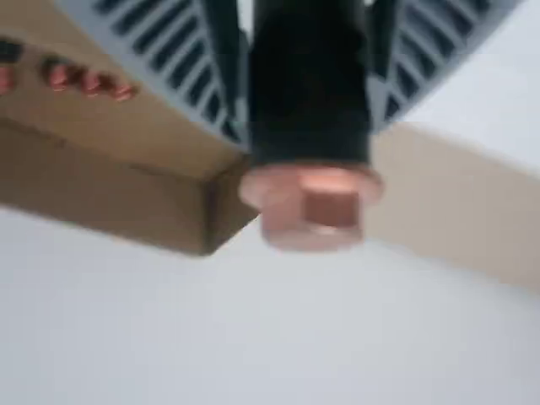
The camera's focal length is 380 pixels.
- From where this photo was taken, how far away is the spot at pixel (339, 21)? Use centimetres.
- 10.8 cm
